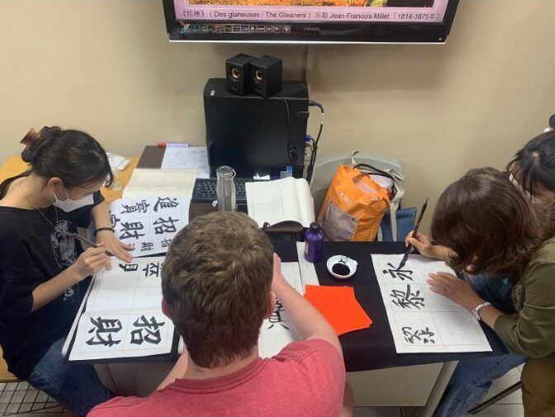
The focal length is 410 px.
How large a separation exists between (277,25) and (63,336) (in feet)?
4.33

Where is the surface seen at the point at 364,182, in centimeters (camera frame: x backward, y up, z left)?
(-166, 10, -35)

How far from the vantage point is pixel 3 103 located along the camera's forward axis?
6.02 ft

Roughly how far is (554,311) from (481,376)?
426 millimetres

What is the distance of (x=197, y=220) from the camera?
0.76 metres

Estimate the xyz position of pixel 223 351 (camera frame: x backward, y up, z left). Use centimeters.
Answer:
(-72, -25, 10)

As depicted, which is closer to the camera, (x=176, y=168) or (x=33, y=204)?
(x=33, y=204)

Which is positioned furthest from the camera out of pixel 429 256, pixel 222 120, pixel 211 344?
pixel 222 120

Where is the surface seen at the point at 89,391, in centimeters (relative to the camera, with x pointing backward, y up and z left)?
(-125, -56, 58)

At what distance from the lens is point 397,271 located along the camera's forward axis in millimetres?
1283

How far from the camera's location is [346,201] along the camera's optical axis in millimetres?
1606

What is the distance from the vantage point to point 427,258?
133 centimetres

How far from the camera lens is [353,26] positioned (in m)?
1.56

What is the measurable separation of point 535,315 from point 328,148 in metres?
1.25

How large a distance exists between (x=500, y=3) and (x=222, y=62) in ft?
3.87

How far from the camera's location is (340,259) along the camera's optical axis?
4.24 ft

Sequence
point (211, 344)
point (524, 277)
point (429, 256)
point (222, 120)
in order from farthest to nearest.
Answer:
1. point (222, 120)
2. point (429, 256)
3. point (524, 277)
4. point (211, 344)

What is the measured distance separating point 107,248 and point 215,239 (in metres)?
0.74

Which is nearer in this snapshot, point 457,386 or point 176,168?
point 457,386

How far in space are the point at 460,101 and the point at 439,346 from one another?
1304mm

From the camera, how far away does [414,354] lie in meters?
1.07

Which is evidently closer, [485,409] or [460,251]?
[460,251]

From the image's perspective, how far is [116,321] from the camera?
3.56ft
